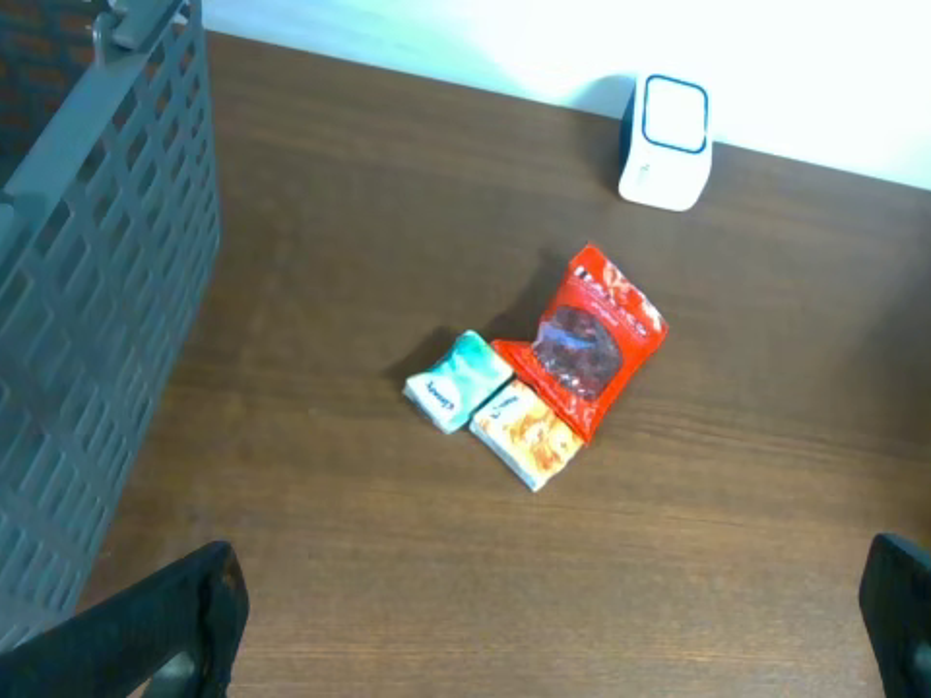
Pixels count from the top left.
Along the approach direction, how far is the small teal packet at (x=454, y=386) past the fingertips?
In the pointing direction, the distance still to close between the jaws and the small teal packet at (x=454, y=386) is 354 millimeters.
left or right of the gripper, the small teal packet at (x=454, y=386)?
For alignment with the small teal packet at (x=454, y=386), the direction of travel is left.
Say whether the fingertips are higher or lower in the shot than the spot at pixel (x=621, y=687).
In the shot, the fingertips appear higher than the spot at pixel (x=621, y=687).
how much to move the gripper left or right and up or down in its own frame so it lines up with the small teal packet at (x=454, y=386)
The alignment correction needed for the small teal packet at (x=454, y=386) in the tool frame is 81 millimeters left and 168 millimeters down.
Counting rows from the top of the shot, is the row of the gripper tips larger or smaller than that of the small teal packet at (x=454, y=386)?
The row number is larger for the gripper tips.
